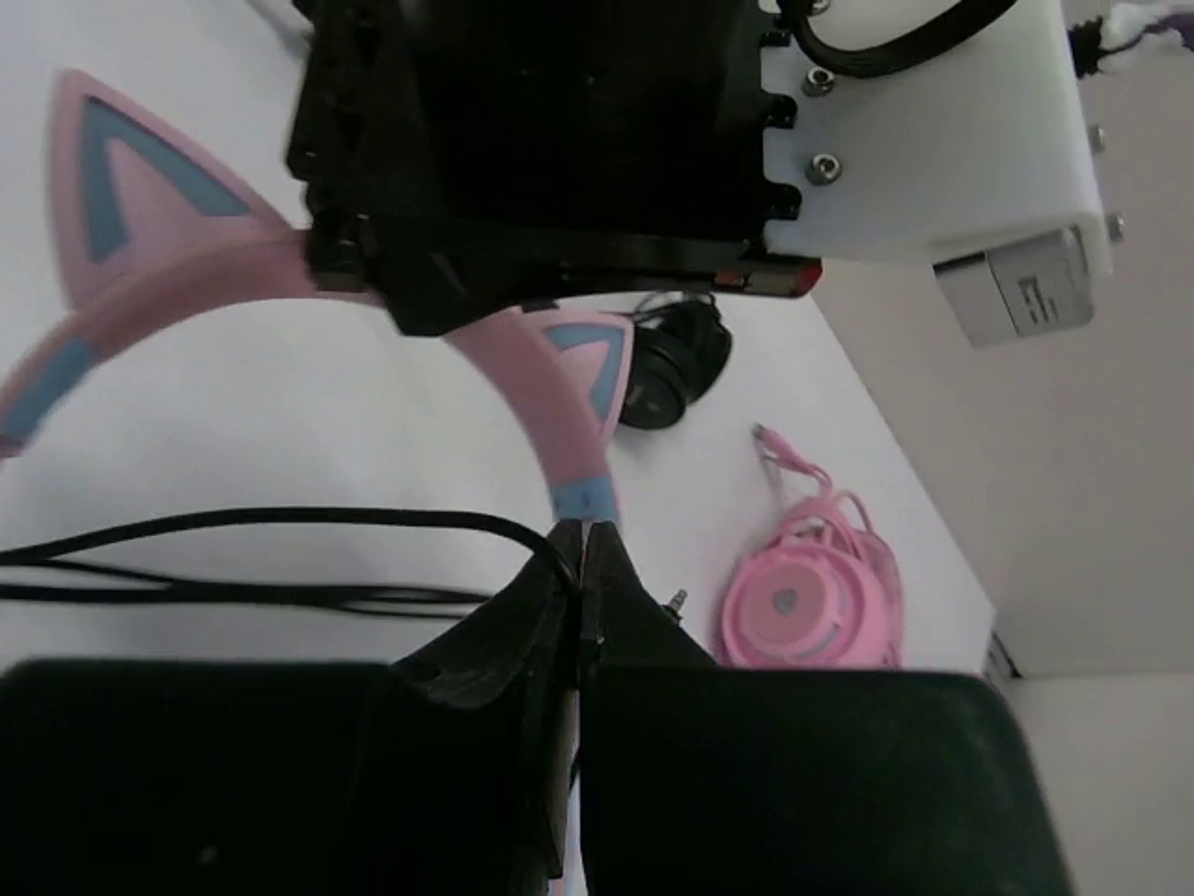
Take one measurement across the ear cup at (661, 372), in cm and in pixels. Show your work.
Physical size ≈ 6.0 cm
Opposite edges: (652, 429), (668, 337)
Apparent size = √((668 - 652)² + (429 - 337)²) = 93 px
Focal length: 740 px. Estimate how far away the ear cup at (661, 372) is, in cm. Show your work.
Depth = focal length × physical size / apparent size = 740 × 6.0 / 93 = 47.7 cm
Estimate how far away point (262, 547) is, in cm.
32.3
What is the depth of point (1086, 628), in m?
0.756
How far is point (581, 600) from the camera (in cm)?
10.0
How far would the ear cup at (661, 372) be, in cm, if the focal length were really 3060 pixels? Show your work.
Depth = focal length × physical size / apparent size = 3060 × 6.0 / 93 = 197.4 cm
